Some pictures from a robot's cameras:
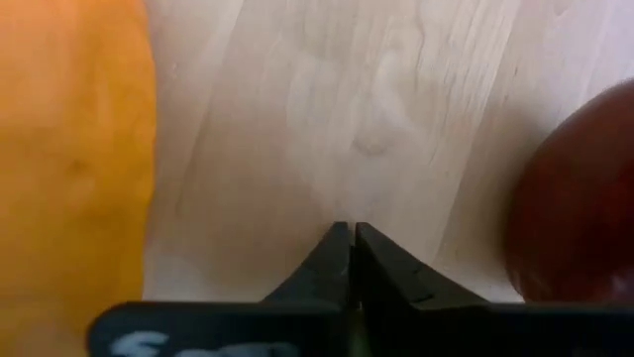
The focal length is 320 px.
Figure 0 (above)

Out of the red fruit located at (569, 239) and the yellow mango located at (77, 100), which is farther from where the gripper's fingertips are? yellow mango
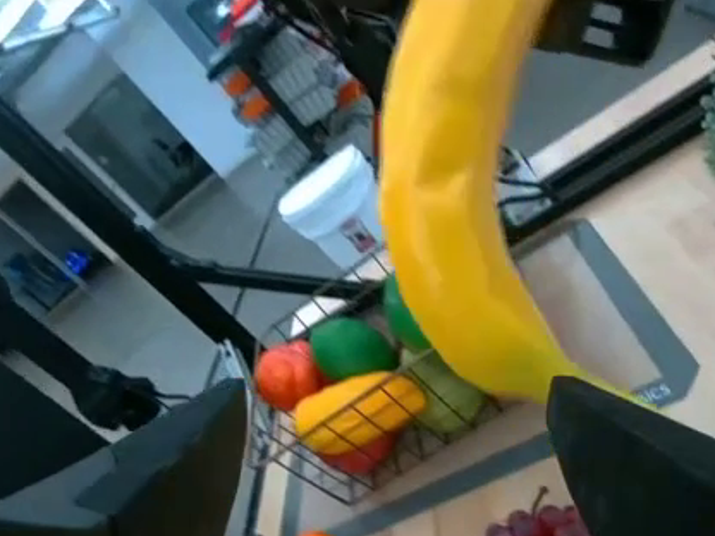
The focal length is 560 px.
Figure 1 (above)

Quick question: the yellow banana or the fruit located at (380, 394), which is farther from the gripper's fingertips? fruit
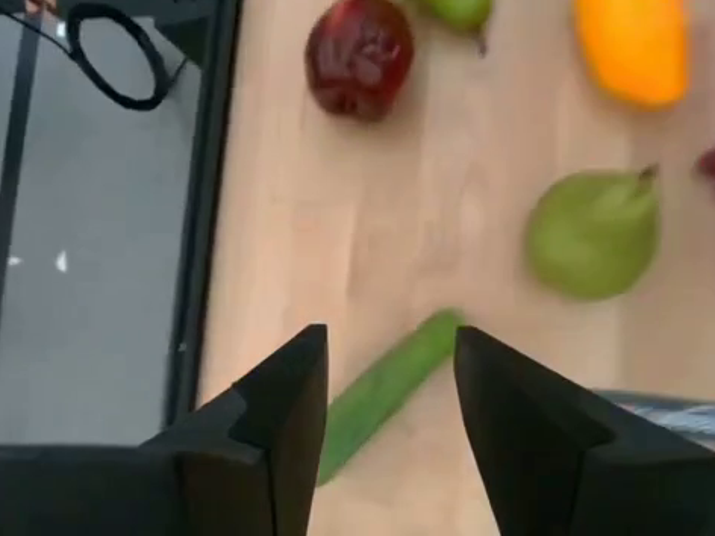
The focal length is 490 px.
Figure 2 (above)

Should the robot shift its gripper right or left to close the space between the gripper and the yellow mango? right
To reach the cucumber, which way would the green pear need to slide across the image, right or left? left
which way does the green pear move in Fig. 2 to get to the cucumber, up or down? down
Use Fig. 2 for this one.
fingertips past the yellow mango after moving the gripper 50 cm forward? yes
